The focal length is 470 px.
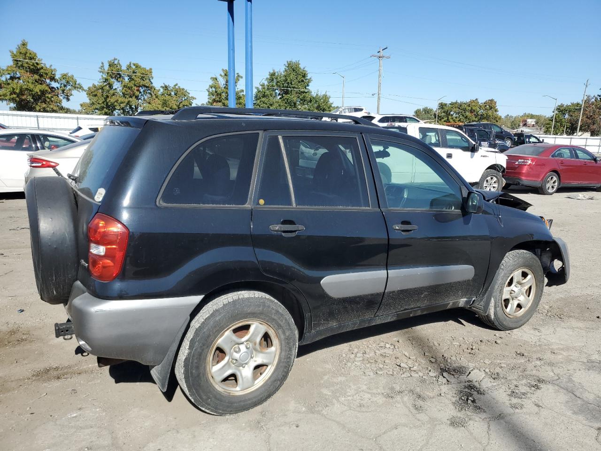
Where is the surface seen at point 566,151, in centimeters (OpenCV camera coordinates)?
(813, -225, 1432)

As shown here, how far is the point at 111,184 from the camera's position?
2.63 meters

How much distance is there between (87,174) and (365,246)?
1939 mm

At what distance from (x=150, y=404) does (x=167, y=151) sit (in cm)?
164

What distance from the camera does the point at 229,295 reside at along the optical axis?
9.30ft

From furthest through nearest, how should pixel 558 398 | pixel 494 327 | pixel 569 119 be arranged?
1. pixel 569 119
2. pixel 494 327
3. pixel 558 398

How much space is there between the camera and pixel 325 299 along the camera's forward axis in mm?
3156

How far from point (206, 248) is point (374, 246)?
3.96 ft

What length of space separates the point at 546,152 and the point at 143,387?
45.7 feet

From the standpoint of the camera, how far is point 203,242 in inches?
106

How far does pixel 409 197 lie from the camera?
3.65 m

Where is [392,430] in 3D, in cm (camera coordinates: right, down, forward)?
(56, 125, 285)

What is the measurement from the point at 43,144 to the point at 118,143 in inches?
382

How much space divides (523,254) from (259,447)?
2.88m

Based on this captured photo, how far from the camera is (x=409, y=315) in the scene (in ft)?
12.1

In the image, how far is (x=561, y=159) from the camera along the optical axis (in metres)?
14.1

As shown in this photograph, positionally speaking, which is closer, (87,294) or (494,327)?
(87,294)

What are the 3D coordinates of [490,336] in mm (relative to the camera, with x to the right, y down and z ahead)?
(1736, 1011, 4277)

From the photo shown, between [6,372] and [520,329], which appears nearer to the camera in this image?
[6,372]

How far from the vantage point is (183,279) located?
2.64 meters

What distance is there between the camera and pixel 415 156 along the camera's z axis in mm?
3742

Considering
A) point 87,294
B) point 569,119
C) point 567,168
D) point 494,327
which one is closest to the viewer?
point 87,294

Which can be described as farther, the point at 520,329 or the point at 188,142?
the point at 520,329
